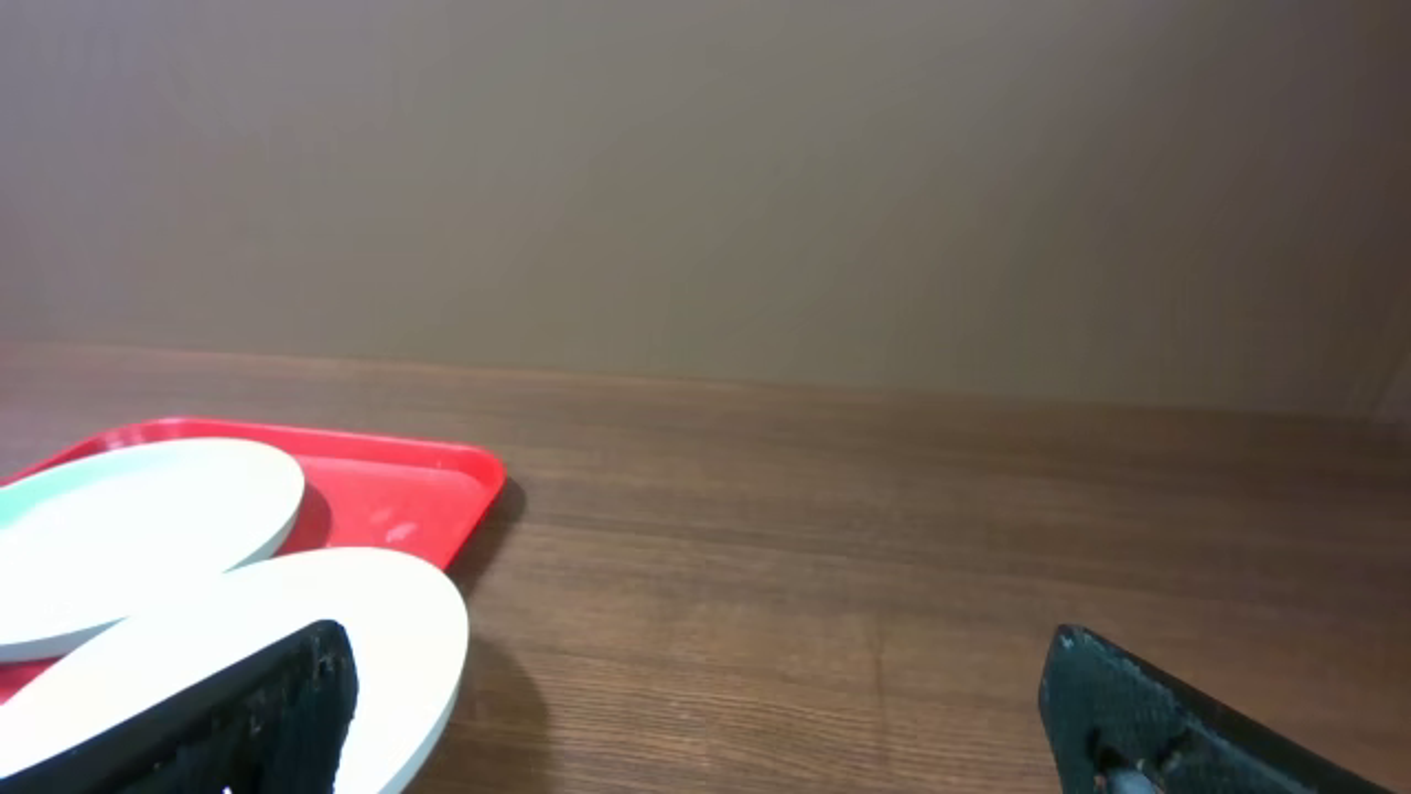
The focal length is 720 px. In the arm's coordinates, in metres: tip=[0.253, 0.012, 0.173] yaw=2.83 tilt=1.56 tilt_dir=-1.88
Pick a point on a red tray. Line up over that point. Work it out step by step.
Red tray: pixel (400, 492)
Spot straight below the gripper: below the image
Offset right in the image ≈ -0.186 m
Offset up in the image ≈ 0.309 m
Image right, in the arm's axes = (cos(yaw), sin(yaw)) = (cos(2.83), sin(2.83)) = (-0.952, 0.307)
Image up, in the arm's axes = (-sin(yaw), cos(yaw)) = (-0.307, -0.952)
Move = offset right × image right + offset up × image up = -0.186 × (-0.952, 0.307) + 0.309 × (-0.307, -0.952) = (0.082, -0.351) m
Target = tip + move = (0.253, 0.012) + (0.082, -0.351) = (0.335, -0.339) m
Length of the move = √(0.082² + (-0.351)²) = 0.360 m
Already lined up (within 0.02 m)? 0.360 ≥ 0.02, so no
